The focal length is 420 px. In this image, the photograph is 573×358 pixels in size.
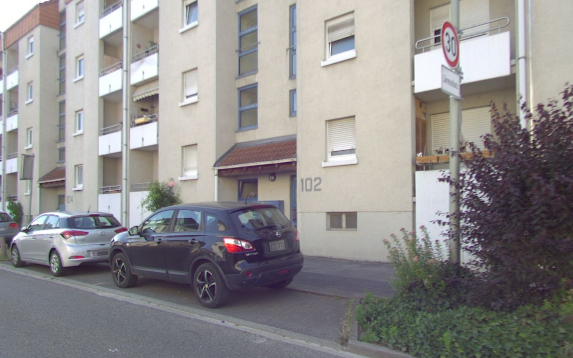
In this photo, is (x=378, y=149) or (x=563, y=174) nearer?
(x=563, y=174)

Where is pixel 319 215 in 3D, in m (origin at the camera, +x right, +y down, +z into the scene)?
(0.92, 0.99, 11.79)

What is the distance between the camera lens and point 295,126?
1382 cm

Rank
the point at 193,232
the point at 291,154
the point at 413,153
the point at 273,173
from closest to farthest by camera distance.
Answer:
1. the point at 193,232
2. the point at 413,153
3. the point at 291,154
4. the point at 273,173

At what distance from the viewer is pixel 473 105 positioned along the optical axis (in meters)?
10.5

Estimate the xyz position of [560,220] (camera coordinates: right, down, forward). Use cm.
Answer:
(265, 39, 409)

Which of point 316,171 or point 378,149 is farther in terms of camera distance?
point 316,171

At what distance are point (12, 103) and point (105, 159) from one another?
1331 centimetres

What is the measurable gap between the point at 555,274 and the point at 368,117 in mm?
7252

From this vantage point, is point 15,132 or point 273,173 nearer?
point 273,173

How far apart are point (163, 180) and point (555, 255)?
14.7m

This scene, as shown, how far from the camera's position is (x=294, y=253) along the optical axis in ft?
22.3

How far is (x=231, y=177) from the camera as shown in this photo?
1535 cm

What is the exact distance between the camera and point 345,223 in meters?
11.4

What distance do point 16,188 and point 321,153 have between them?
26053 mm

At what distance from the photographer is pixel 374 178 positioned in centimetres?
1074

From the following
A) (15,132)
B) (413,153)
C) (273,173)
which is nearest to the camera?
(413,153)

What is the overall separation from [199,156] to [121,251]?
720 cm

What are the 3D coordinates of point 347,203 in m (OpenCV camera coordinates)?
(1.61, 0.64, 11.21)

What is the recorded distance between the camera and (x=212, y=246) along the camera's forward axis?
6.31 m

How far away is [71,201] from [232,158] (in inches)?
470

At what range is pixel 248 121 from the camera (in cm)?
1632

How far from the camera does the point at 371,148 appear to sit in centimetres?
1084
